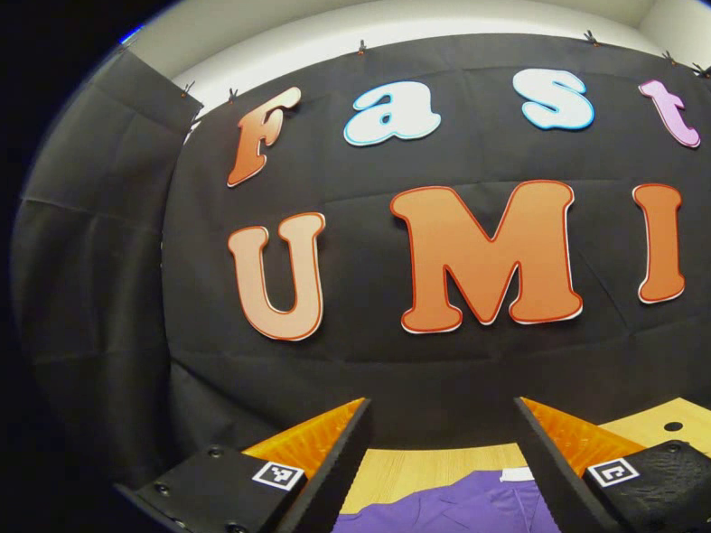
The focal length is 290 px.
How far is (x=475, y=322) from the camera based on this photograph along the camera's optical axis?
542 millimetres

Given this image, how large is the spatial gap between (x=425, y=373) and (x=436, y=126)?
660 millimetres

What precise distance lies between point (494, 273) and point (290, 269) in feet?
1.582

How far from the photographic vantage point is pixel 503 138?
0.537 meters

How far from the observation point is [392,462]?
1.937ft

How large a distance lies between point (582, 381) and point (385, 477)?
54.1 centimetres

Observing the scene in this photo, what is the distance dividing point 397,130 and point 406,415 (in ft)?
2.594

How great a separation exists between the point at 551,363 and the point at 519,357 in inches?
3.11

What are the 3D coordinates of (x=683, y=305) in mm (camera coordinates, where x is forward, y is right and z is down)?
(341, 761, 103)

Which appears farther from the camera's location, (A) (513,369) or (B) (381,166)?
(B) (381,166)

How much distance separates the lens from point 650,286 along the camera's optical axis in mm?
390

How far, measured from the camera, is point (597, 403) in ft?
1.432

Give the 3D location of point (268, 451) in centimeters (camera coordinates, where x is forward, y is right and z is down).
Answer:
(9.0, -4.2, 8.0)

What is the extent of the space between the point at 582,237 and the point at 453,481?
0.685 metres

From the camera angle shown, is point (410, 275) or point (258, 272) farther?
point (258, 272)

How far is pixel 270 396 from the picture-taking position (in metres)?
0.748

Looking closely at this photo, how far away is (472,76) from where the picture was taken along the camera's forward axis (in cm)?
57.9

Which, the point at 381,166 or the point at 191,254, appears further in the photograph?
the point at 191,254

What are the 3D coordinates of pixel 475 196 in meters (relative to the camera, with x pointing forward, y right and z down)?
(0.540, 0.239, -0.168)

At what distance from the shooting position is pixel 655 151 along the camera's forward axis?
1.242 ft

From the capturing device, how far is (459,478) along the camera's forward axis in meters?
0.453
